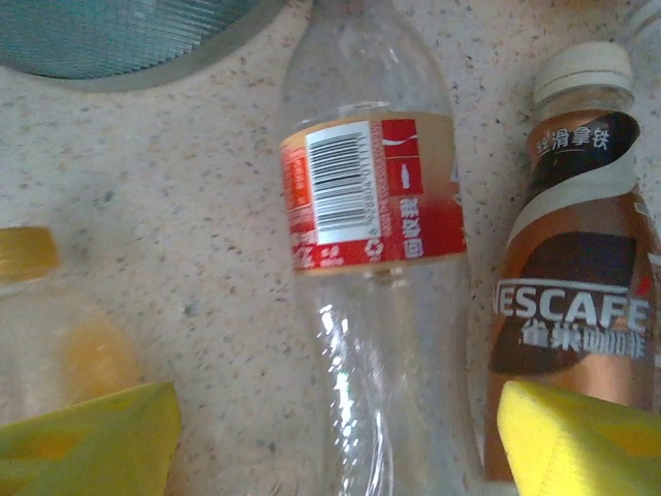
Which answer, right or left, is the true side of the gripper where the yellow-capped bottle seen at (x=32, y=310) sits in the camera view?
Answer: left
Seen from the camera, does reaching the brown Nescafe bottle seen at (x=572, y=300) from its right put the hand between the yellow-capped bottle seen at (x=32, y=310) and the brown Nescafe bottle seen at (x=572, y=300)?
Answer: no
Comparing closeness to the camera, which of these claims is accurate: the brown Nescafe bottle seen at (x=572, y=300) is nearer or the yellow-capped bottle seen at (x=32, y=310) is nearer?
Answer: the brown Nescafe bottle is nearer
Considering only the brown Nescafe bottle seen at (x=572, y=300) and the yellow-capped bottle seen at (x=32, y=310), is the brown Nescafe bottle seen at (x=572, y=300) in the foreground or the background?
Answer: the foreground
